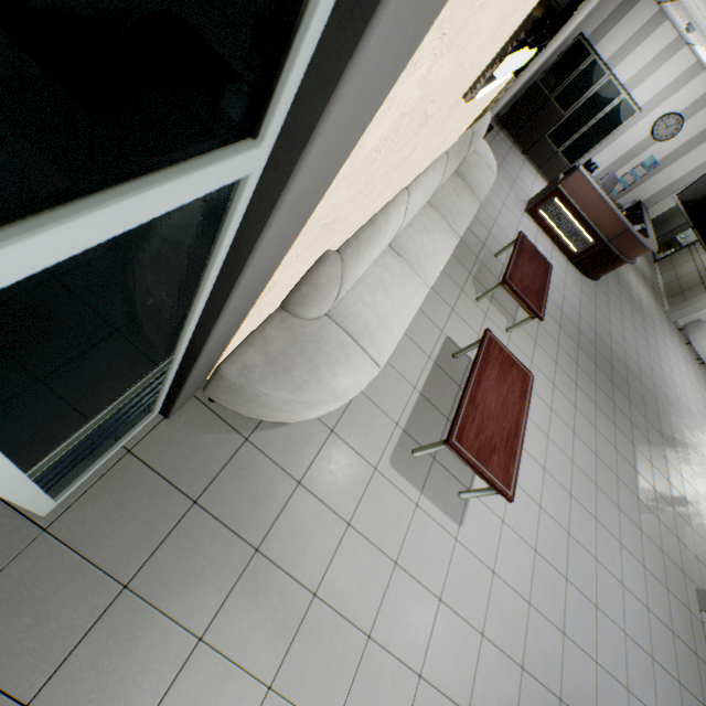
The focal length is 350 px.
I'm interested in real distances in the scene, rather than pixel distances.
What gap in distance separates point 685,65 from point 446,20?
11.0 metres

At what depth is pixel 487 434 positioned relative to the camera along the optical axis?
10.2 ft

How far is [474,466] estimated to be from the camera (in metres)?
2.87

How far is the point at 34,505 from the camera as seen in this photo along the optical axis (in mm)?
1457

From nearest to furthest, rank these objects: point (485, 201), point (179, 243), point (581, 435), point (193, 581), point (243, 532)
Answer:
point (179, 243), point (193, 581), point (243, 532), point (581, 435), point (485, 201)

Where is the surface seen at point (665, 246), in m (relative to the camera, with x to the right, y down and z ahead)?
(12.35, -4.20, 13.94)

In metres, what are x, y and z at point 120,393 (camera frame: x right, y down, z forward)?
(-0.88, 0.15, 1.34)

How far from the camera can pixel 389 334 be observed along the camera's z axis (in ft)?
9.32

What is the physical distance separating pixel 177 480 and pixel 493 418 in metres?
2.62

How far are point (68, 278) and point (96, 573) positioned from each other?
1.96 m

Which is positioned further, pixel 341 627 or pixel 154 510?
pixel 341 627

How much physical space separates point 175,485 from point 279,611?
3.32 ft

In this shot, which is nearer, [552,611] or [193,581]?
[193,581]

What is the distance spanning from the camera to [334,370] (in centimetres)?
237

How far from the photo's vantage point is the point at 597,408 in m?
5.68

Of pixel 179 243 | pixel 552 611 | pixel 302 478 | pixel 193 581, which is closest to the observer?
pixel 179 243

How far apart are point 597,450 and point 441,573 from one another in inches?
142

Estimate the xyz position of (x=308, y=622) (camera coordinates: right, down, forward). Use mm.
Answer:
(-285, 1718, 2248)

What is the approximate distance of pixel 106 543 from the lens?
6.20 ft

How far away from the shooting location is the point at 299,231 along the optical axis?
3.92 ft

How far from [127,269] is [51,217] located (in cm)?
28

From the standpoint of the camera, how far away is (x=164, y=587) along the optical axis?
1945 mm

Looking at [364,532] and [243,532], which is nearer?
[243,532]
